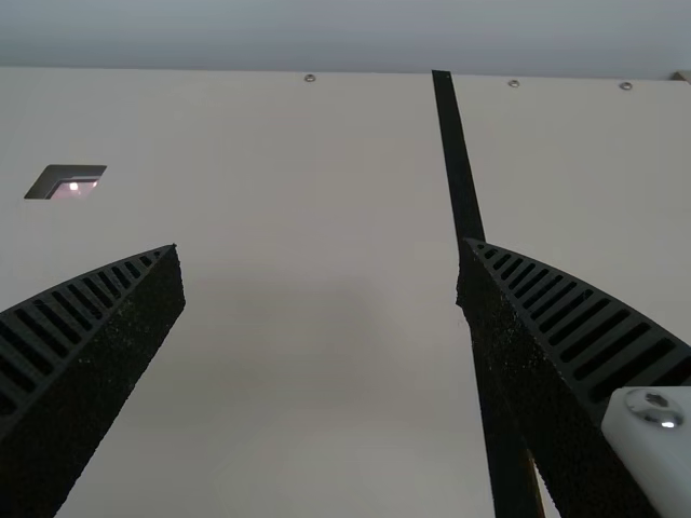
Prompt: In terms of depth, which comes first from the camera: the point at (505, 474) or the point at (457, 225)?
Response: The point at (505, 474)

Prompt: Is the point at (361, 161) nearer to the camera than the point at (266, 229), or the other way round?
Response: The point at (266, 229)

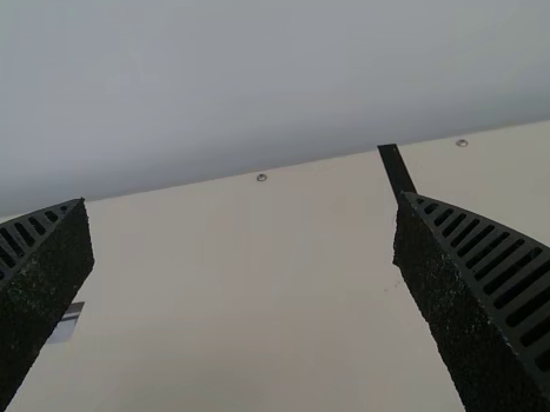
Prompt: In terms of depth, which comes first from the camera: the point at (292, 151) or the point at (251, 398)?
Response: The point at (251, 398)

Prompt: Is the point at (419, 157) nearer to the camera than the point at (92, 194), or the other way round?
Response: The point at (419, 157)

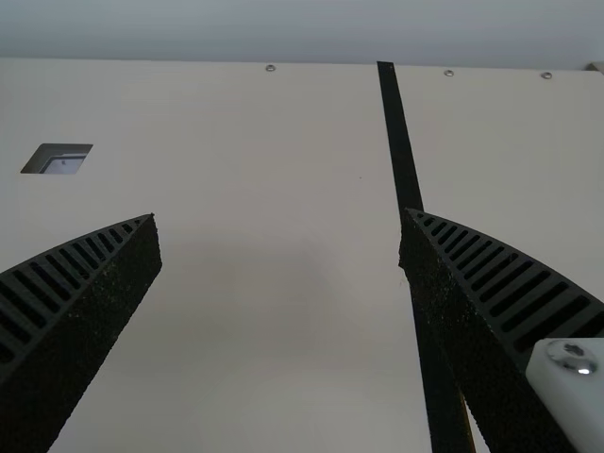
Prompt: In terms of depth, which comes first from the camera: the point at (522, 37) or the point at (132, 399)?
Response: The point at (132, 399)

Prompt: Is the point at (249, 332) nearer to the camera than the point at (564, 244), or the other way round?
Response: The point at (249, 332)

